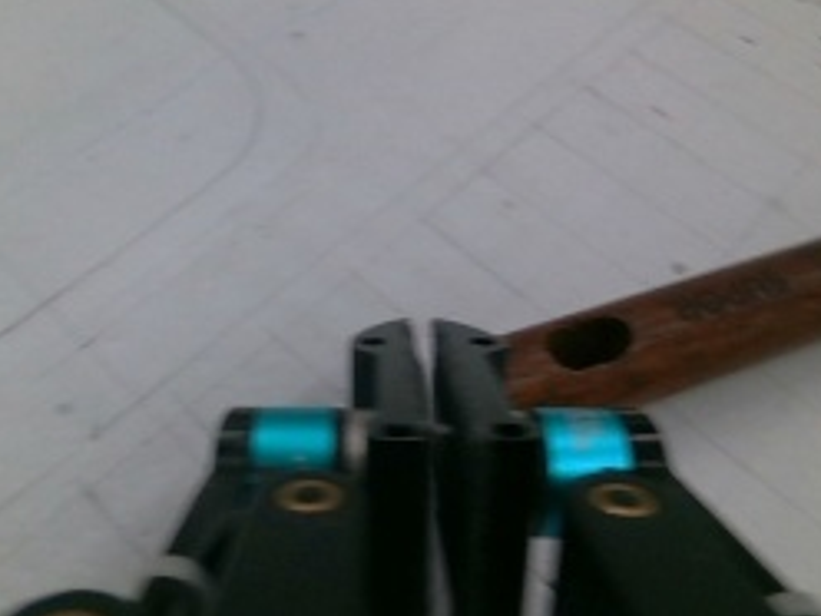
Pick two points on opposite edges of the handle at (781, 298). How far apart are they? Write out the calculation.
Actual size ≈ 1.5 cm
Endpoints: (769, 256), (796, 345)
Size in the image = √((796 − 769)² + (345 − 256)²) = 93 px
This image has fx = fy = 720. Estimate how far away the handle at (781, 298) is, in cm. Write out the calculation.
Distance from the camera = focal length × actual size ÷ size in the image = 720 × 1.5 ÷ 93 = 11.6 cm
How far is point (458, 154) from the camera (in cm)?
14.8
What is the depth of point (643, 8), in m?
0.18
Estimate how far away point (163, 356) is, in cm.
11.9
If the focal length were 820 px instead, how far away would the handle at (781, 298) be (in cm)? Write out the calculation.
Distance from the camera = focal length × actual size ÷ size in the image = 820 × 1.5 ÷ 93 = 13.2 cm
